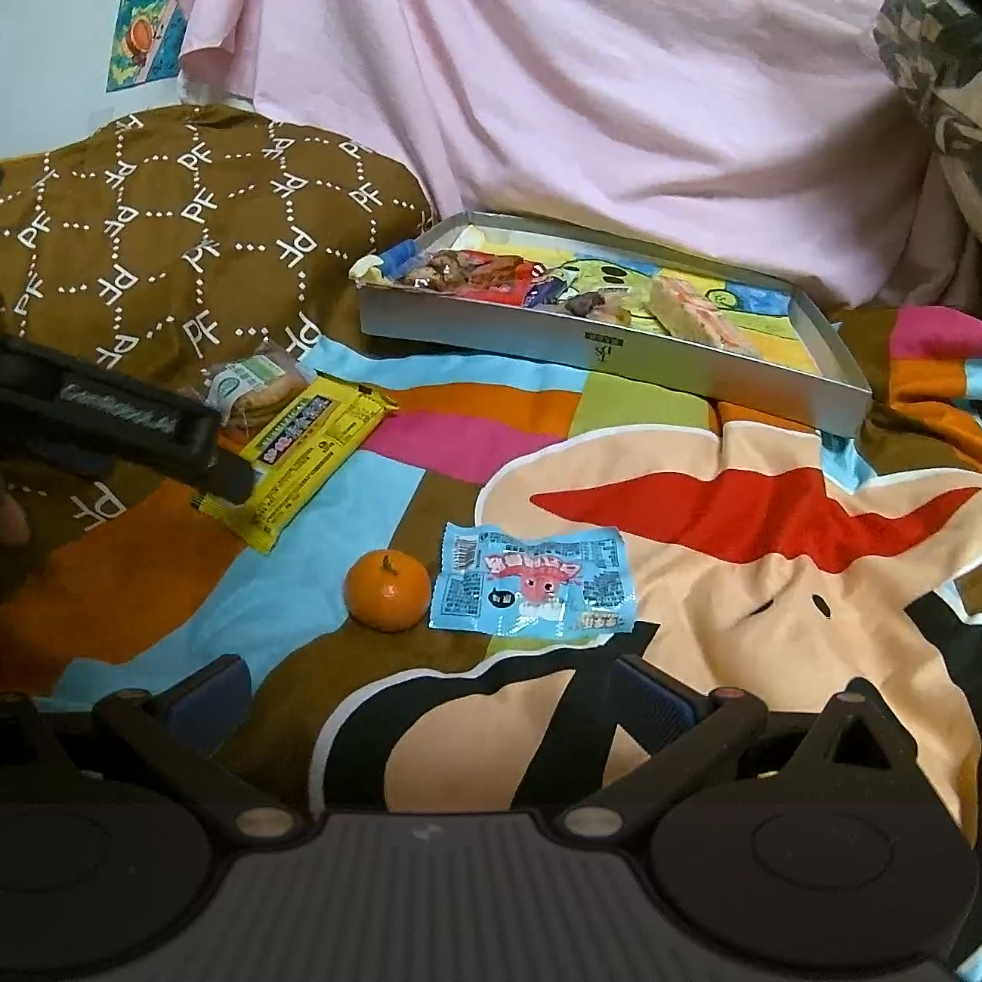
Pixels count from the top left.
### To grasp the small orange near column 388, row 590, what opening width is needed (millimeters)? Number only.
36

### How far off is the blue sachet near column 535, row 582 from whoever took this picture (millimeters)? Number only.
244

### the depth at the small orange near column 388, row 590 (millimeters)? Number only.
227

